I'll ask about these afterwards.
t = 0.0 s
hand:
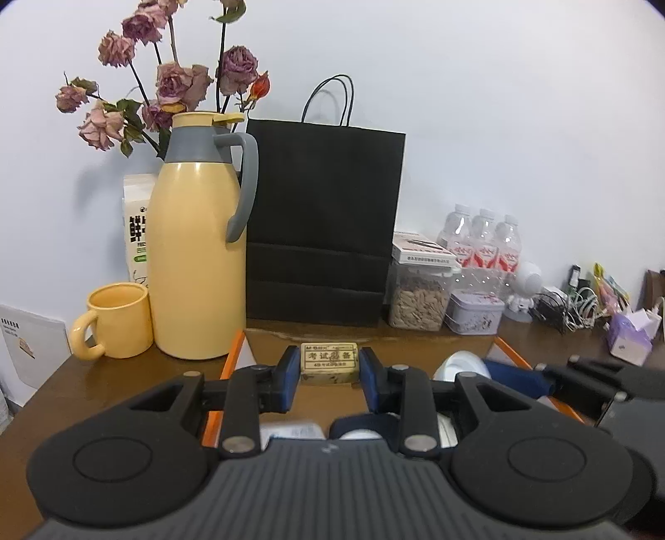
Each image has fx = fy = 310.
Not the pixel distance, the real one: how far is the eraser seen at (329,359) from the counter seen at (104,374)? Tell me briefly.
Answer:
35 centimetres or so.
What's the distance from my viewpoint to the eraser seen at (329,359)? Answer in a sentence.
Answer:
I'd say 13 centimetres.
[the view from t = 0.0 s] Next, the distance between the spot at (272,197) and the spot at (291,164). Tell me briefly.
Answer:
~6 centimetres
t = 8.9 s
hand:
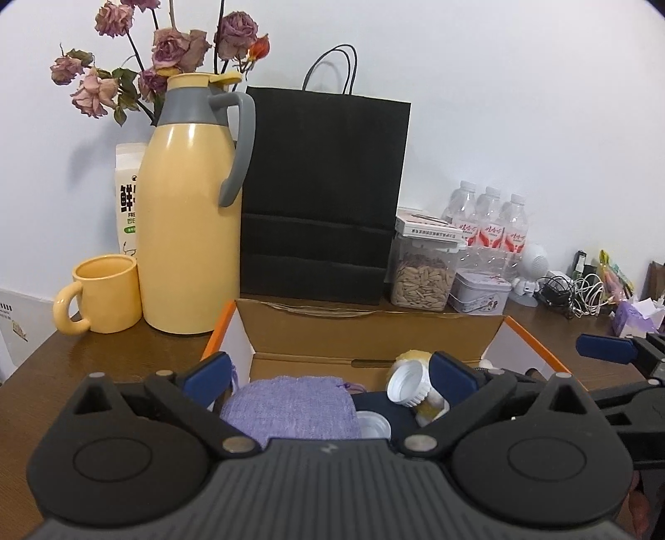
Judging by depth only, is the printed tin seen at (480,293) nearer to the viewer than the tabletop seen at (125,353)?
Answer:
No
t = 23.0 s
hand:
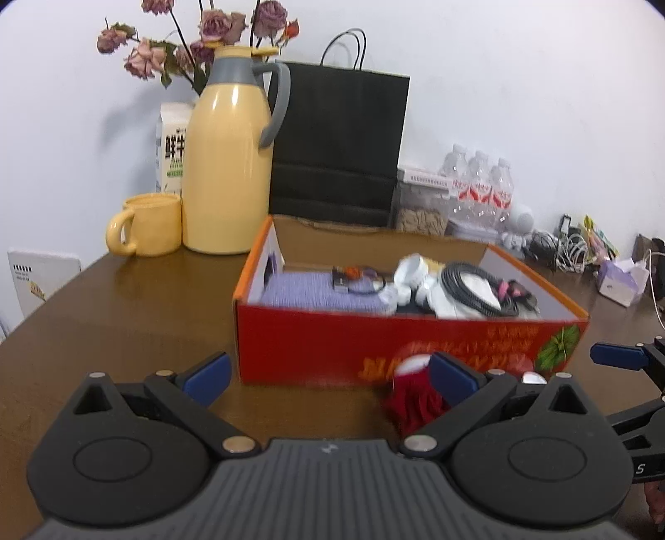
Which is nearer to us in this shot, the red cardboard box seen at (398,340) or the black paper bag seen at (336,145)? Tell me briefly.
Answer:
The red cardboard box, it seems.
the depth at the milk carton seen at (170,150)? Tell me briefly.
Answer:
About 45 centimetres.
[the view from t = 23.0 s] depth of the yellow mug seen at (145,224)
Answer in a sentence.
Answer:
I'd estimate 39 centimetres.
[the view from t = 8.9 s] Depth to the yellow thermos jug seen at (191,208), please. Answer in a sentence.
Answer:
It's roughly 31 centimetres from the lens.
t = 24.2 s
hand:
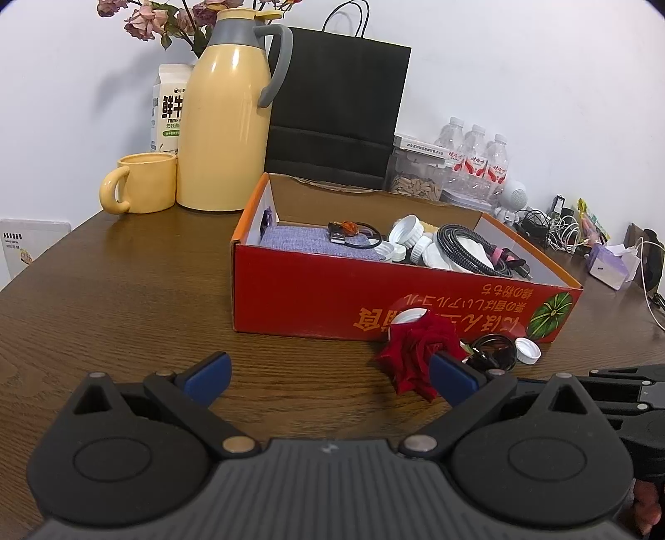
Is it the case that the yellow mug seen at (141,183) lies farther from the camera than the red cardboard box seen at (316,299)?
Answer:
Yes
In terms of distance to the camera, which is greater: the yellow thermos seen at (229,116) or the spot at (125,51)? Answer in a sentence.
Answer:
I'd go with the spot at (125,51).
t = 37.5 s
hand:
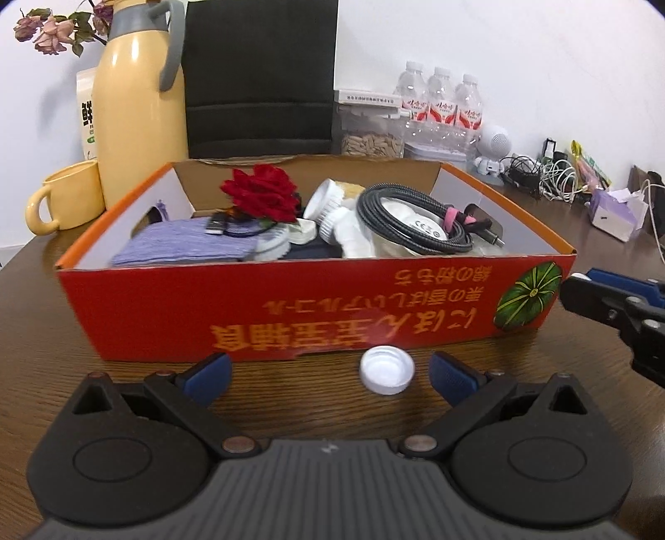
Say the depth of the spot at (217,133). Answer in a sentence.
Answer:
It's roughly 45 centimetres from the lens.
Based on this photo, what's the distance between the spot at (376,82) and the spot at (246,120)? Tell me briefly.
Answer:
Looks like 28 centimetres.
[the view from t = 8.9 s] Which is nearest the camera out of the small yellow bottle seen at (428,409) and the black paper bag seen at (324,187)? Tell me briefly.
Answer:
Going with the small yellow bottle.
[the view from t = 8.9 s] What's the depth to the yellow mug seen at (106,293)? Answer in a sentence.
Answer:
That's 31 centimetres.
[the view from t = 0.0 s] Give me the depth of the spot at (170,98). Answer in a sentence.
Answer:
The camera is 32 centimetres from the spot at (170,98).
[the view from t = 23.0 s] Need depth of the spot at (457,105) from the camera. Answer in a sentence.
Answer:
I'd say 60 centimetres.
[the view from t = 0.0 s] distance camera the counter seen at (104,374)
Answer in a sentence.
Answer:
I'd estimate 31 centimetres.
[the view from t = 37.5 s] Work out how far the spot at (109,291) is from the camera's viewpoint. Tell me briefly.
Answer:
13 centimetres from the camera.
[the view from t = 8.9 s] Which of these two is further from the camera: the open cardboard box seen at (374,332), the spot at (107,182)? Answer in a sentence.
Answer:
The farther one is the spot at (107,182).
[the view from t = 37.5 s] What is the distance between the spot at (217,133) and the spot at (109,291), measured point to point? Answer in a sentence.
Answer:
It comes to 42 centimetres.
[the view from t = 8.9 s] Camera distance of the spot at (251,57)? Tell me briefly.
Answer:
Depth: 28 centimetres.
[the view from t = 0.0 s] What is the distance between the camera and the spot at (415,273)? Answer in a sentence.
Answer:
Its depth is about 51 centimetres.
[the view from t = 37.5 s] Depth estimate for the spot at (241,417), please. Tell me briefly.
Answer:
Estimated at 14 centimetres.
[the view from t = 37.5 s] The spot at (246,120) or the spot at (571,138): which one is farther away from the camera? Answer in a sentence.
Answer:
That would be the spot at (571,138).
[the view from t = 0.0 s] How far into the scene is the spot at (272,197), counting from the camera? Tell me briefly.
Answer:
Looks like 48 centimetres.
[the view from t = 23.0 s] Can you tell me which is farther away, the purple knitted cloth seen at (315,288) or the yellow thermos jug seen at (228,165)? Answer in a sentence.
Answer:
The yellow thermos jug is farther.
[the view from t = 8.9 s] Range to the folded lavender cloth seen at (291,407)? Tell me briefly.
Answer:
Around 21 centimetres.
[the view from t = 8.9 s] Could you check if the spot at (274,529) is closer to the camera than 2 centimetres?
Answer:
No
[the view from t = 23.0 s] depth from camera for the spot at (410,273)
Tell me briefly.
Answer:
Approximately 33 centimetres.
